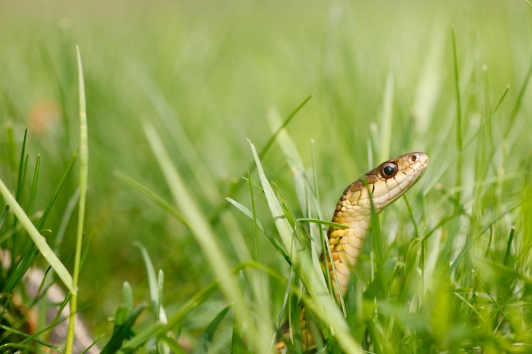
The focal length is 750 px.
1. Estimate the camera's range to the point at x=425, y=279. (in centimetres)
23.7 cm
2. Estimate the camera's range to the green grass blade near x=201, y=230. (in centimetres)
18.9 cm
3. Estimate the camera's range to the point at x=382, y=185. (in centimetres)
26.3 cm
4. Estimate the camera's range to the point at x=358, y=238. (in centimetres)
25.9 cm
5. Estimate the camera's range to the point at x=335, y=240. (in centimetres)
26.4 cm
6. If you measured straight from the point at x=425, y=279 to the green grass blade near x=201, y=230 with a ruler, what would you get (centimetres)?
8.4 cm
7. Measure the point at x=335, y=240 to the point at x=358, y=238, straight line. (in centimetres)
0.9 cm
